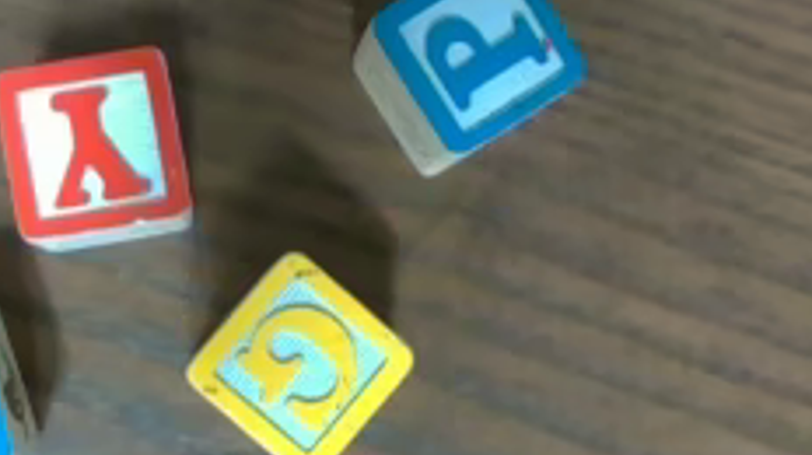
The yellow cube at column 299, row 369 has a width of 3.0 cm.
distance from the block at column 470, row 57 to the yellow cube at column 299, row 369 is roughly 6.3 cm
